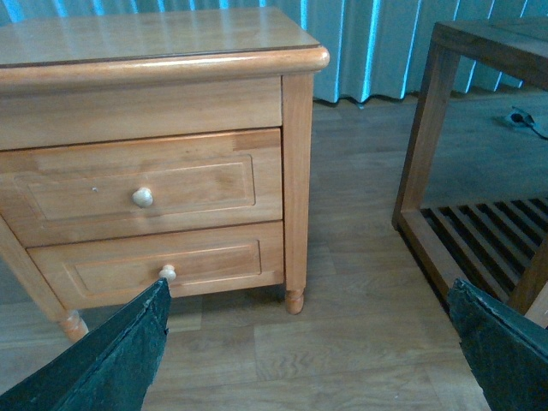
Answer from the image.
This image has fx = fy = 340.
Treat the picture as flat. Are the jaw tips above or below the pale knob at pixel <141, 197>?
below
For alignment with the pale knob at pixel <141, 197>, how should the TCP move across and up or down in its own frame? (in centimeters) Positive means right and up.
(-17.8, -13.3)
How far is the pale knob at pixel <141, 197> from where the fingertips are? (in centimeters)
37.9
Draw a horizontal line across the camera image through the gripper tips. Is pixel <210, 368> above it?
no
